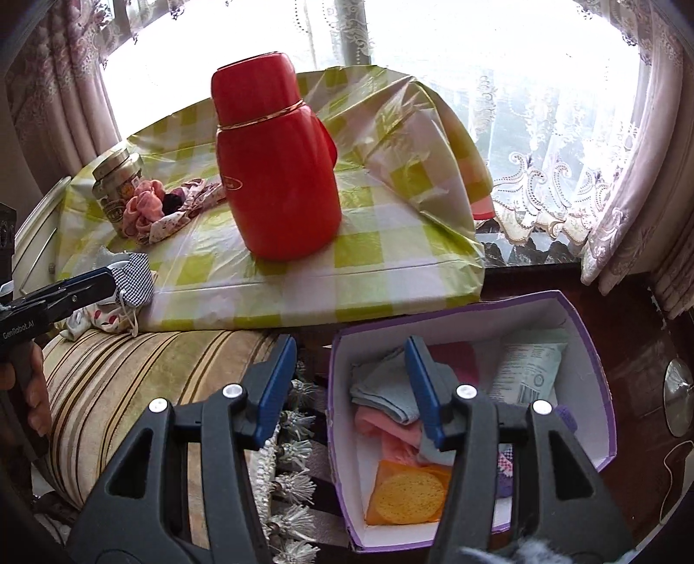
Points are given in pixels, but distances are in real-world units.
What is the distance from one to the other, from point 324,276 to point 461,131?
1.096 ft

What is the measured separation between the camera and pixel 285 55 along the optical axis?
190 millimetres

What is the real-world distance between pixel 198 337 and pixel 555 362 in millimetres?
427

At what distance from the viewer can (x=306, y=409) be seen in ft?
0.80

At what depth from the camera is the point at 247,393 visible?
7.5 centimetres

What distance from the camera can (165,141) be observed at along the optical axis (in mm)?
583

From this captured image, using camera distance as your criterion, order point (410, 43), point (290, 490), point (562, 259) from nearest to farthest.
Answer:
1. point (290, 490)
2. point (410, 43)
3. point (562, 259)

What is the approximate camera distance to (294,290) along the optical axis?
287 mm

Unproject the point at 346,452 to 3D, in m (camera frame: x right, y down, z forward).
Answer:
(-0.005, 0.193, 0.235)

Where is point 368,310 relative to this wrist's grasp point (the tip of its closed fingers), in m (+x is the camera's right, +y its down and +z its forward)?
(0.016, 0.005, 0.137)

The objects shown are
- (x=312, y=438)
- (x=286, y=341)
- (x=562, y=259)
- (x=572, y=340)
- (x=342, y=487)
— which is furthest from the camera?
(x=562, y=259)

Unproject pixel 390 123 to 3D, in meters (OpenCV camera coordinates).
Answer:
(0.061, -0.227, 0.370)

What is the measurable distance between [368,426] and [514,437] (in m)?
0.26

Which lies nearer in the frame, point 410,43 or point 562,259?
point 410,43

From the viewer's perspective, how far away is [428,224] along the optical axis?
1.093ft

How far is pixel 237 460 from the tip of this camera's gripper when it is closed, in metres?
0.09

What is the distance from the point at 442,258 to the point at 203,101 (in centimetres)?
74.8

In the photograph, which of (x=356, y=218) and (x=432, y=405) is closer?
(x=432, y=405)

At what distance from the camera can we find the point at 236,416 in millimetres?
67

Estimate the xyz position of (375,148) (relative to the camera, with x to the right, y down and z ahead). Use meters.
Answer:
(0.039, -0.198, 0.406)

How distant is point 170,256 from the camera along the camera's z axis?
358 mm

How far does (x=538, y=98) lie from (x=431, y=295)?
0.76m

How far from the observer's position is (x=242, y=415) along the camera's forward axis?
0.07 meters

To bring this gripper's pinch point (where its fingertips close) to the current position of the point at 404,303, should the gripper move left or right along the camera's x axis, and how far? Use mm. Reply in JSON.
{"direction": "right", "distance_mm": 52}

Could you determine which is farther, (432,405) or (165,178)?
(165,178)

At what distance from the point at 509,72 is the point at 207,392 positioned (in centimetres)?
91.0

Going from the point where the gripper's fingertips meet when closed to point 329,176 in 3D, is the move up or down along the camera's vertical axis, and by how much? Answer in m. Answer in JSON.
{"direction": "up", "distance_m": 0.140}
